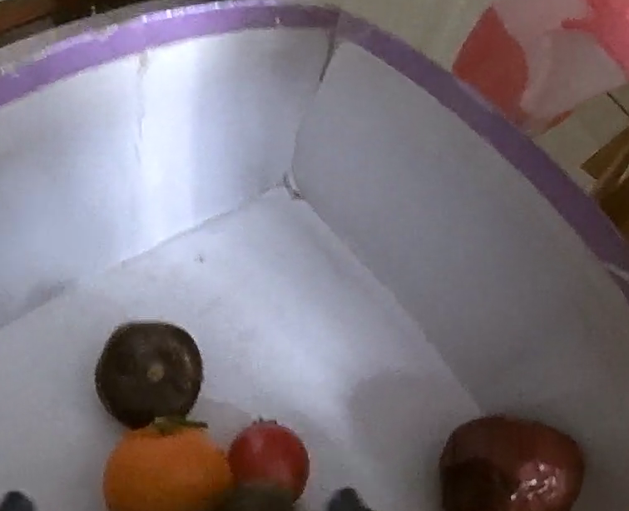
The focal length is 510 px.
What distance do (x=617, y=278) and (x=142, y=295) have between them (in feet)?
0.634

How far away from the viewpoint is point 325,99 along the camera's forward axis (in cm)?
22.6

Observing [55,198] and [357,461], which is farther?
[357,461]

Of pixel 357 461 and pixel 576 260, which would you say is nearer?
pixel 576 260

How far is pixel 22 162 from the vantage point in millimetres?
146

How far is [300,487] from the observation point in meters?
0.169

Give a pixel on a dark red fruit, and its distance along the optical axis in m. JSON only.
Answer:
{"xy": [510, 481], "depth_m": 0.169}

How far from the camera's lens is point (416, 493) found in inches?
7.87

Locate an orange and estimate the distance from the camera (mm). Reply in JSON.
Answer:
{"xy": [165, 481], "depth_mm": 139}

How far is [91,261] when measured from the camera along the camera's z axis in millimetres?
203

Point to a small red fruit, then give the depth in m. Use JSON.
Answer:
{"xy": [269, 460], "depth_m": 0.164}

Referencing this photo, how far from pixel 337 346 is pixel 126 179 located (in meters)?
0.115

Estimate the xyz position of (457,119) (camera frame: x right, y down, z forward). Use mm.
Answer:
(57, -54, 190)

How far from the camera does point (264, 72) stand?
20.1cm

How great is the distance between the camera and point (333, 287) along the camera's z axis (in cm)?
24.6

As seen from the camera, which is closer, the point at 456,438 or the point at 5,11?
the point at 456,438

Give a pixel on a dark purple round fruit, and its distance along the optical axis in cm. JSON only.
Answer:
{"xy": [150, 373], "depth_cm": 16.8}

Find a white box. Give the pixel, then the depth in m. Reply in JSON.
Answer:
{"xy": [36, 223], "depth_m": 0.167}

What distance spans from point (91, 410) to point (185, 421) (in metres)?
0.046

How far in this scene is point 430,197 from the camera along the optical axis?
0.710 ft

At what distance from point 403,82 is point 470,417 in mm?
152

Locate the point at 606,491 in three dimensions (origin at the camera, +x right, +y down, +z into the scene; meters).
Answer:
(0.141, 0.093, 0.189)
